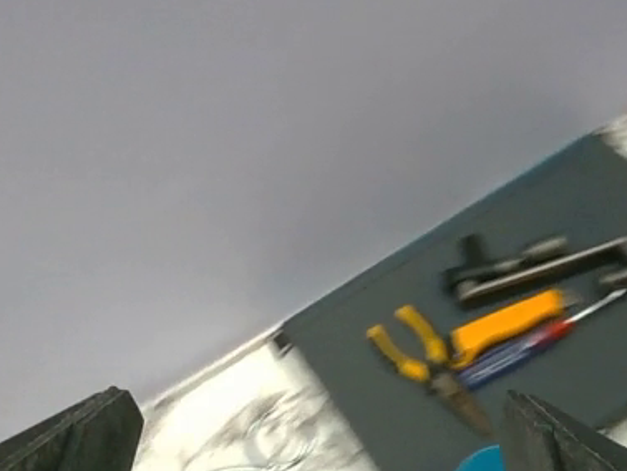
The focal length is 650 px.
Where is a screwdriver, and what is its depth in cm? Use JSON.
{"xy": [503, 359], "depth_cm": 63.0}
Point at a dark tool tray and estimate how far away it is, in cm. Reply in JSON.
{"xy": [589, 196], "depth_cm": 73.0}
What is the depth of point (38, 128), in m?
0.50
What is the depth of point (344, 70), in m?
0.60
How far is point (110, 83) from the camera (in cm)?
50.1
